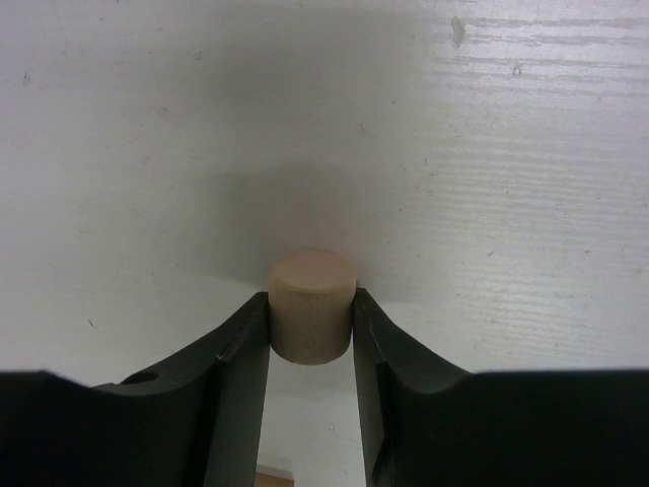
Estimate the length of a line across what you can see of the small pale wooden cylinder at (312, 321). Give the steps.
Physical size ≈ 4.0 cm
Edges: (312, 250), (312, 364)
Size in pixels = 364 − 250 = 114 px
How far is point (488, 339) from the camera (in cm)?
15.4
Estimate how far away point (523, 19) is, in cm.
11.1
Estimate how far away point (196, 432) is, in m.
0.064
